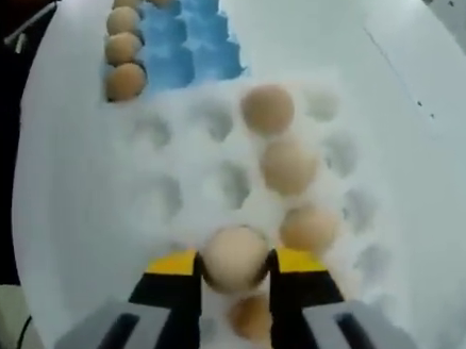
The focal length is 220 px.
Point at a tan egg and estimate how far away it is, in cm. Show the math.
Pixel: (267, 104)
Edges: (242, 109), (294, 109)
Size in the image = 294 - 242 = 52 px
Real size ≈ 4.2 cm
Depth = focal length × real size / size in the image = 220 × 4.2 / 52 = 17.8 cm
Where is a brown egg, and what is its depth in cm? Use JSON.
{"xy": [125, 83], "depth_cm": 17.3}
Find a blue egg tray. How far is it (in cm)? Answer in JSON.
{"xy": [188, 49], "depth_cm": 20.0}
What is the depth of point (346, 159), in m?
0.182
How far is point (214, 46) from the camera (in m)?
0.218
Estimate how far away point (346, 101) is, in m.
0.208
